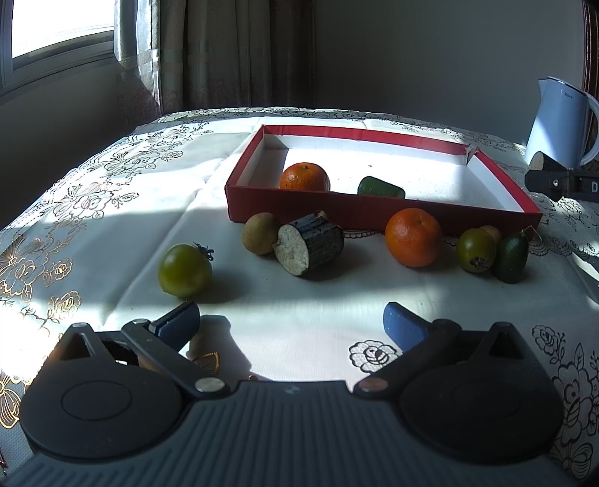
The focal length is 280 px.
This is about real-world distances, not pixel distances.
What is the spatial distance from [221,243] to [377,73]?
1.250 m

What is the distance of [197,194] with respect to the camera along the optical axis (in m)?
0.272

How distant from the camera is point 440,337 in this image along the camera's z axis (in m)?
0.080

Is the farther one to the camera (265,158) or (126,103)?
(126,103)

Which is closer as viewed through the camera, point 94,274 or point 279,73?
point 94,274

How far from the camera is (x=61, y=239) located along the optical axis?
0.682 ft

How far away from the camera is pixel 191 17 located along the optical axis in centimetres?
54.9

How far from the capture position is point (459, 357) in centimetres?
8.1

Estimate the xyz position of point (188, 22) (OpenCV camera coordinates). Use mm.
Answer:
(-283, -588, 557)

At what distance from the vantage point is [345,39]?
105.0 centimetres

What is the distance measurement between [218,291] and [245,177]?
0.138 m

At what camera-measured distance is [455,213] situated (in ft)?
0.662

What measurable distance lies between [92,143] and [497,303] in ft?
3.035

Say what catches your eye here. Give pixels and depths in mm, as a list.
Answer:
- green tomato (184, 271): 155 mm
- brown fruit (260, 233): 189 mm
- dark green fruit (510, 257): 166 mm
- red box (374, 215): 212 mm
- dark bark-skinned chunk (311, 244): 170 mm

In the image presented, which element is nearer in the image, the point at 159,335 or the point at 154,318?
the point at 159,335

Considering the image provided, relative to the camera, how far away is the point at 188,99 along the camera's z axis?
2.244 ft

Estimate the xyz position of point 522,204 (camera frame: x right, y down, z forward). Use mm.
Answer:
(259, -37, 234)

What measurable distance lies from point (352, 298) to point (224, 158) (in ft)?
0.857
